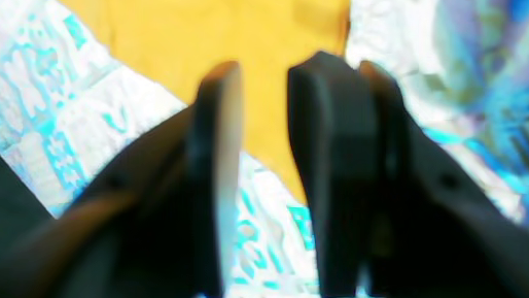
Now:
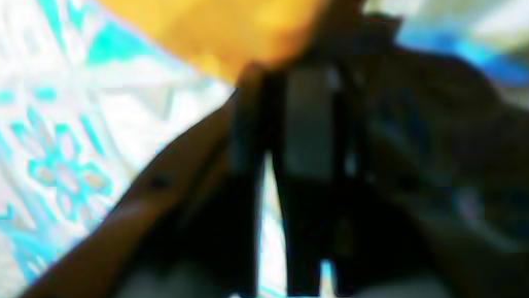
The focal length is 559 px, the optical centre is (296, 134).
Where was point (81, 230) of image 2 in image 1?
[240, 271]
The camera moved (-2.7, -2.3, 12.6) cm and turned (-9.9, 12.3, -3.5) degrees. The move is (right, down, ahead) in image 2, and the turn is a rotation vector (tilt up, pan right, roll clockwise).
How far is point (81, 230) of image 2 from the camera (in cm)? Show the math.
In image 1: (240, 271)
Lens distortion: small
With the camera's turn undone = (240, 271) rotated by (9.9, -12.3, 3.5) degrees = (112, 168)
Shift in y = 168 - 230 = -62 px
Pixels from centre = 168 - 134 = 34 px
Depth = (focal length * move down - pixels from centre * move ahead) / shift = (559 * (-2.3) - 34 * 12.6) / (-62) = (-1285.7 - 428.4) / (-62) = -1714.1 / (-62) = 27.6 cm
